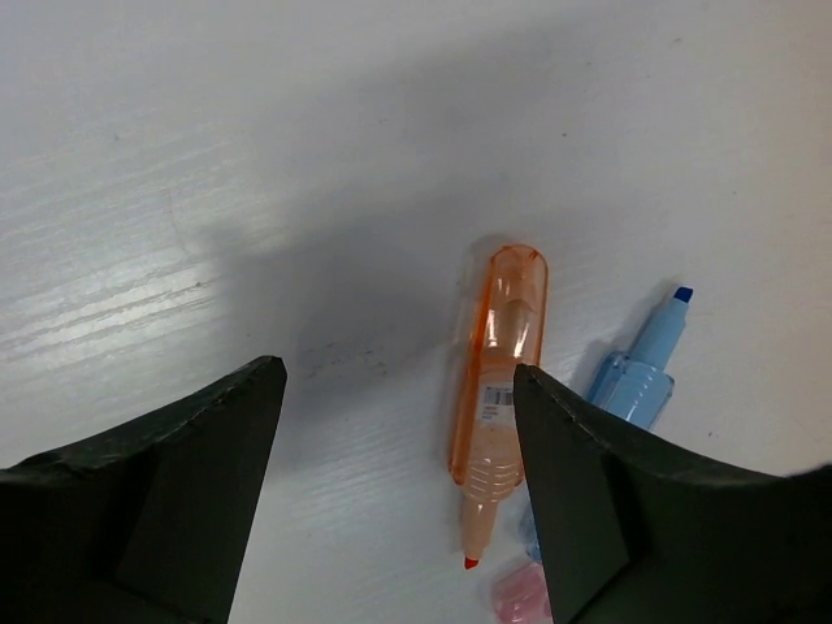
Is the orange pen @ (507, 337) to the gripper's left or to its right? Right, no doubt.
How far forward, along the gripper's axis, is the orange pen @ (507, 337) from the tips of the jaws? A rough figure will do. Estimated 2 centimetres.
